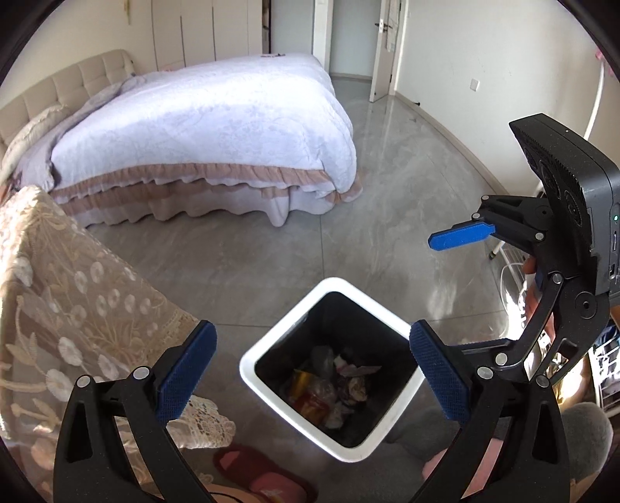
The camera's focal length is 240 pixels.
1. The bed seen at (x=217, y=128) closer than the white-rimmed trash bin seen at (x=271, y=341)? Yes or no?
no
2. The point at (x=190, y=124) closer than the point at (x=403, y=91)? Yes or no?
yes
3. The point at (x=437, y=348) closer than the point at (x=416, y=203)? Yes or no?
yes
